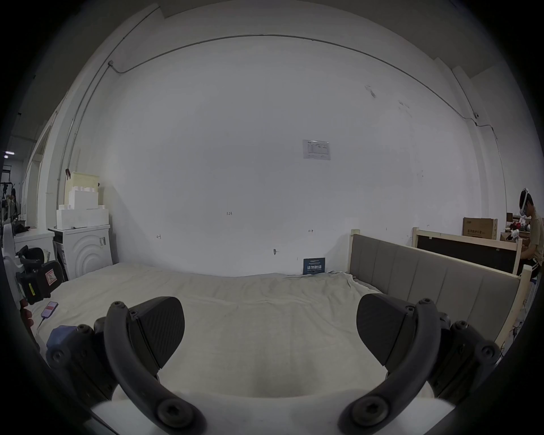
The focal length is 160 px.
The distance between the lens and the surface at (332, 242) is 119.9 cm.
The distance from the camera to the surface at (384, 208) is 121.4 cm.
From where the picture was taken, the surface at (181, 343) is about 39.3 cm away.
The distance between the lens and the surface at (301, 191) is 117.8 cm.
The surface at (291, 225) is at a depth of 118.1 cm.
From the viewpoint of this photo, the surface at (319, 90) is 115.2 cm away.
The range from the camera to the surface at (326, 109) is 116.2 cm.
